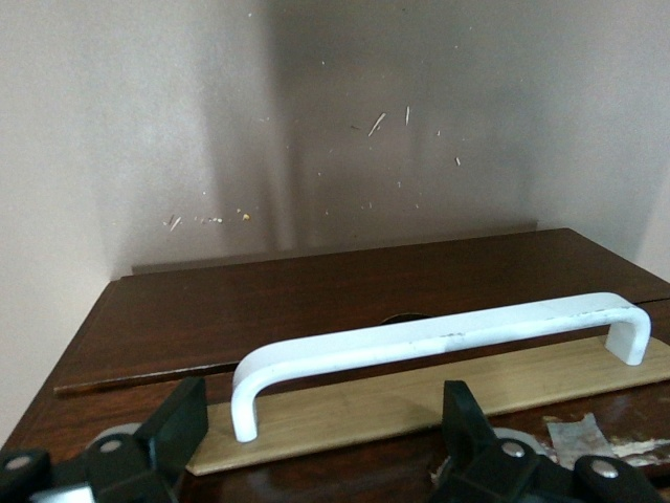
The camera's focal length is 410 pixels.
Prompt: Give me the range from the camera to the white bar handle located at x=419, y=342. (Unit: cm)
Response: 14.4

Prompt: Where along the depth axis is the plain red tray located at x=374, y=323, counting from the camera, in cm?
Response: Not in frame.

